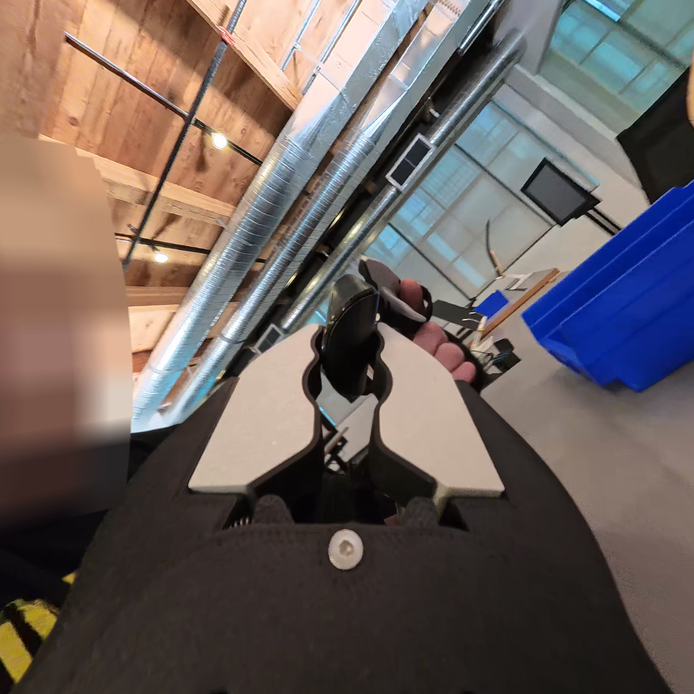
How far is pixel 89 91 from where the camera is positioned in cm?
184.7

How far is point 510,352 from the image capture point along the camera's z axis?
35.53 inches

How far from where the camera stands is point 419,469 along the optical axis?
67 mm

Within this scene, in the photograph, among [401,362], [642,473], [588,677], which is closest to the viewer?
[588,677]

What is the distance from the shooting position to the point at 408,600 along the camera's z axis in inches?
1.72

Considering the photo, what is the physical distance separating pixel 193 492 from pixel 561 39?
6090mm

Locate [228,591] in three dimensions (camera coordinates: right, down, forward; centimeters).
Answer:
(-1.8, 3.7, 4.4)

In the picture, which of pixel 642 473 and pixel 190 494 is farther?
pixel 642 473

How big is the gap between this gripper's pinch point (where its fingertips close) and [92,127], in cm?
293.9

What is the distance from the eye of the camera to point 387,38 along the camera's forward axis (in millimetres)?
2305

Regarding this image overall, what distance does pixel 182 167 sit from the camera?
8.598ft

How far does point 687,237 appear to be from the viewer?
0.252m

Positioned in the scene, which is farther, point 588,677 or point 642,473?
point 642,473

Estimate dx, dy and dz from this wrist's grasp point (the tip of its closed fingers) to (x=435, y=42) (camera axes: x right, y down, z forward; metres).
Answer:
(0.824, -2.815, 2.559)

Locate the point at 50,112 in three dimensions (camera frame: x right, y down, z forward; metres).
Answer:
(-1.826, -1.441, 1.790)

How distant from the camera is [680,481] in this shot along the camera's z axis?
196mm

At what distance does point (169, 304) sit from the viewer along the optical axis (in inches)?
132.54

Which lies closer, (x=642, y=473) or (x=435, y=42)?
(x=642, y=473)

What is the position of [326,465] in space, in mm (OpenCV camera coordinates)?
(-217, 1264, 3099)

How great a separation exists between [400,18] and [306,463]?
134.25 inches

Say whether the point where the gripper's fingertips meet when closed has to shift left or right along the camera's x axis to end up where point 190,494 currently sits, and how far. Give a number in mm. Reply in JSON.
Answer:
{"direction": "left", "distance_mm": 33}

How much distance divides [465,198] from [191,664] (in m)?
5.651

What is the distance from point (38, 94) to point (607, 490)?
2.309m

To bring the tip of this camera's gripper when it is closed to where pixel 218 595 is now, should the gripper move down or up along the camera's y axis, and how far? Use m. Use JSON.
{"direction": "down", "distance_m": 0.046}

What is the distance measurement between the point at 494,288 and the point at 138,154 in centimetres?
469.8

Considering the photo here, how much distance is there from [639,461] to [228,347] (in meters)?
4.556

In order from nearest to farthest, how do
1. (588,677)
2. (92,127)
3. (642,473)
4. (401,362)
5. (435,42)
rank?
(588,677), (401,362), (642,473), (92,127), (435,42)
